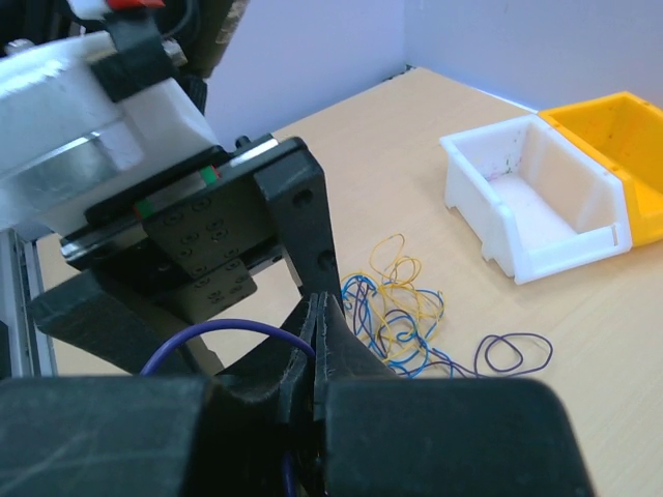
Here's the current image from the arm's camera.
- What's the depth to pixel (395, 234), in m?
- 0.478 meters
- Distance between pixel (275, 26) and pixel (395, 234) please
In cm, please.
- 39.6 centimeters
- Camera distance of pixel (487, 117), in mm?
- 620 millimeters
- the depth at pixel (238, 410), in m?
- 0.041 meters
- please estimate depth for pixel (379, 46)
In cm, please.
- 75.7 centimeters
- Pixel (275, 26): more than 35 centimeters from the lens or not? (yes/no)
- Yes
